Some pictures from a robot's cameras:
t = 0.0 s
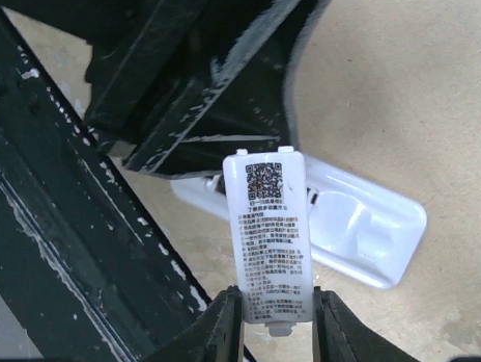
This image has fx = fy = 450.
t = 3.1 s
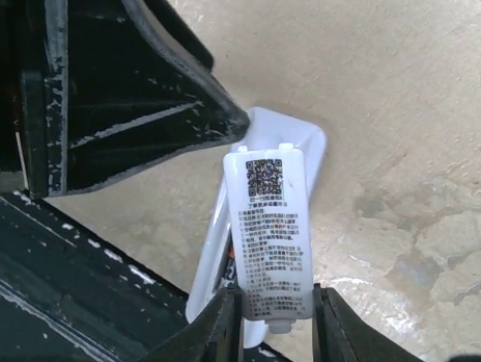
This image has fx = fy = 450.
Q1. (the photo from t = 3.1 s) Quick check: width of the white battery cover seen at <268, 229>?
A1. 0.023 meters

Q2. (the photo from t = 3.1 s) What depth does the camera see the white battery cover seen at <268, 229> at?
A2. 0.136 meters

